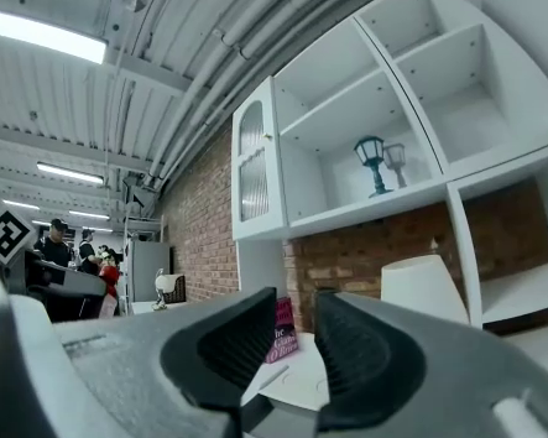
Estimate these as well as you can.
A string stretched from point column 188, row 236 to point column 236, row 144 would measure 1.627 m.
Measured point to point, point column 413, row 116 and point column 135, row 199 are 4.124 m apart.
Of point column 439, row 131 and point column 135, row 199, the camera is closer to point column 439, row 131.
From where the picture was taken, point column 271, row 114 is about 0.620 m away.
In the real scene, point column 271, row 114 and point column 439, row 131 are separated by 0.578 m, point to point.
